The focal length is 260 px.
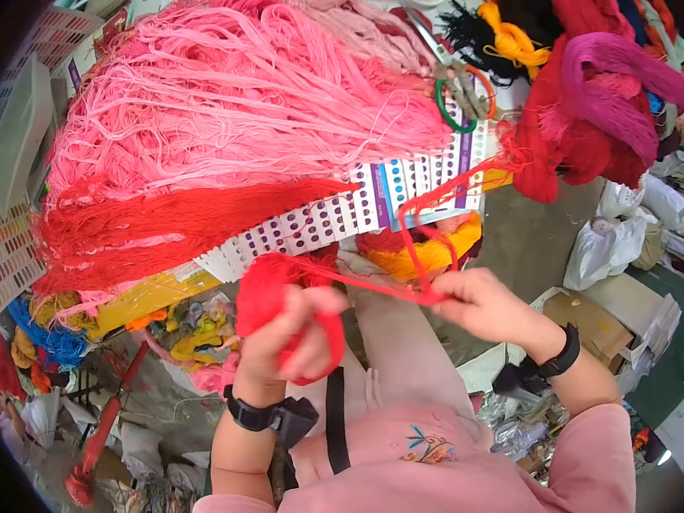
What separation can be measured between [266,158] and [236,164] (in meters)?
0.04

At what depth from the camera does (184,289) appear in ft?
1.28

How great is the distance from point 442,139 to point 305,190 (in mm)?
208

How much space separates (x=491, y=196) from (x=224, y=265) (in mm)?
1099

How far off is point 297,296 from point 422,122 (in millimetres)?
276

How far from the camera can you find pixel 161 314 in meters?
0.70

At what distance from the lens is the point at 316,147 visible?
0.980 ft

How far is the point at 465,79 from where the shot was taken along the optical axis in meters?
0.30

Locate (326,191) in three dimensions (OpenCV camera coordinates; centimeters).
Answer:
(-2.2, -8.7, 34.6)

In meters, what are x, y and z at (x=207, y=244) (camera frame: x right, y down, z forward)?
(-0.197, -0.017, 0.349)

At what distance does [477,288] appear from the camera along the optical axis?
20.5 centimetres

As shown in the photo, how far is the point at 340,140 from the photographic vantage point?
30.0 centimetres

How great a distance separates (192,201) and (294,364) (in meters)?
0.24

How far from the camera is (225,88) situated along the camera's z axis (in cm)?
22.8

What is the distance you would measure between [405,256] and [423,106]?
49.5 centimetres

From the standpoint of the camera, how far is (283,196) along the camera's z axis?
0.33 m

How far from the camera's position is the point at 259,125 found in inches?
10.41

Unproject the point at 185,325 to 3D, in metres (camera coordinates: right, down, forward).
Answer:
(-0.668, 0.288, 0.944)
